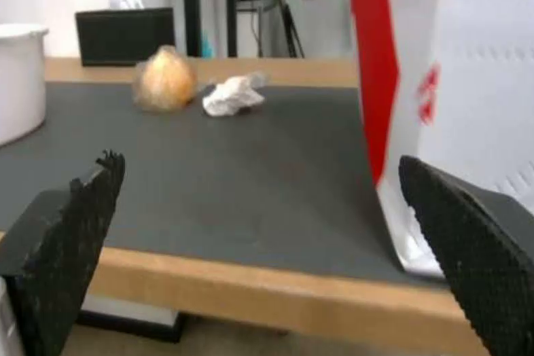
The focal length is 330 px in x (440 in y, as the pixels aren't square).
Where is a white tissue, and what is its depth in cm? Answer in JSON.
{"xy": [236, 94], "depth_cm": 43.3}
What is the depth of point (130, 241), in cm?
23.0
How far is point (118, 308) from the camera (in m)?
1.29
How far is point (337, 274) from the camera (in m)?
0.20
